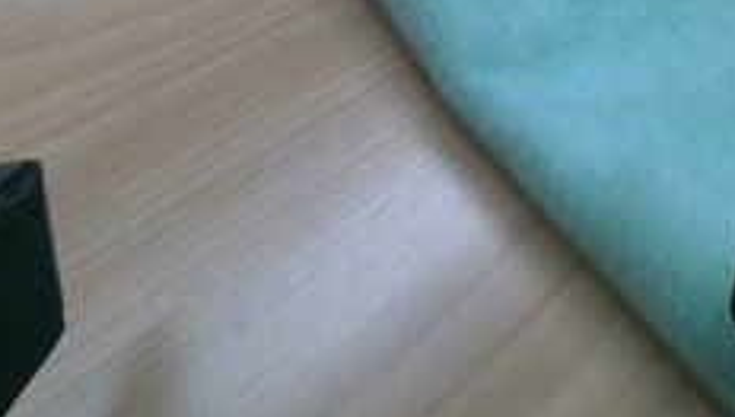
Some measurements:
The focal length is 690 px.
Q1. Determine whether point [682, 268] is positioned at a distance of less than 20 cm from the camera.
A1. Yes.

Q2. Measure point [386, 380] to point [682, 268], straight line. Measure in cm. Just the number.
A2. 5.4

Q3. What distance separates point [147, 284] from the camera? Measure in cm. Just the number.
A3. 12.5

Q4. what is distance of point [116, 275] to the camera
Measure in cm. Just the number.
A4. 12.6

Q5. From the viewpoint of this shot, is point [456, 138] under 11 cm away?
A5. No.

